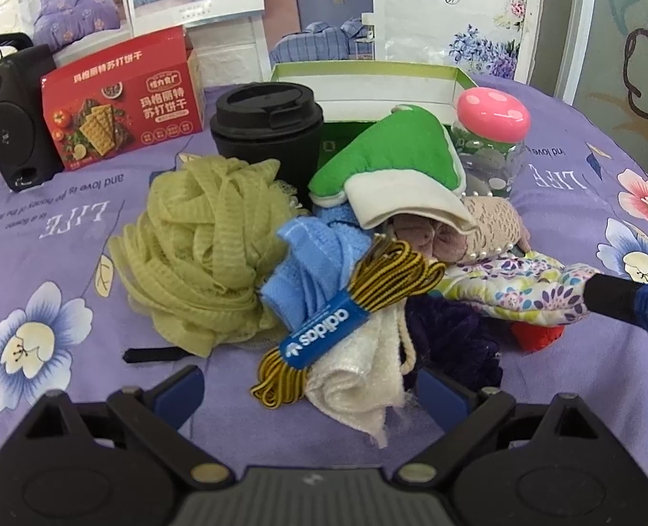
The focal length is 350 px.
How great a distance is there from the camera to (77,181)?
386mm

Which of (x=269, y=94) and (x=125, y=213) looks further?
(x=125, y=213)

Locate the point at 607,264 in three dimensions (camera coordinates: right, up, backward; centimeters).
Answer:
(29.3, 0.4, -27.8)

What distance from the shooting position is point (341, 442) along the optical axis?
18.5 centimetres

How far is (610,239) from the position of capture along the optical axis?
0.31 m

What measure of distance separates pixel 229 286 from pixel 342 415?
0.315 ft

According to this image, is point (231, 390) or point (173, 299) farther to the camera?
point (231, 390)

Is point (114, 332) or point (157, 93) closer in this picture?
point (114, 332)

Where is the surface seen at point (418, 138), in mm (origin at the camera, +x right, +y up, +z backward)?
(69, 92, -243)

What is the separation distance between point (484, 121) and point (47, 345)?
1.327ft

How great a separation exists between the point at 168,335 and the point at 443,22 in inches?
24.59

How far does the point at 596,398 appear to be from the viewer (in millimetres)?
186

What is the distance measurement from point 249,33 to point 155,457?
23.43 inches

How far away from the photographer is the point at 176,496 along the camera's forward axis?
48 millimetres

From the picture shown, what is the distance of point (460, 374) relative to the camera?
0.558ft

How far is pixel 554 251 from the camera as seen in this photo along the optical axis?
0.967 feet

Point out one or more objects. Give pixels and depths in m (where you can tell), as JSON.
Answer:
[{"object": "ruffled olive mesh bath pouf", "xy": [205, 253]}, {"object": "purple flowered tablecloth", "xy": [67, 234], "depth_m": 0.324}, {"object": "nubby cream towel", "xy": [361, 372], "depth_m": 0.160}, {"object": "cream cuff", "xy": [402, 194], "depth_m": 0.200}, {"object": "fuzzy blue cloth", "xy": [309, 263], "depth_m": 0.166}, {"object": "open green cardboard box", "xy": [370, 87], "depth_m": 0.490}]

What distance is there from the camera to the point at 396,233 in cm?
23.3
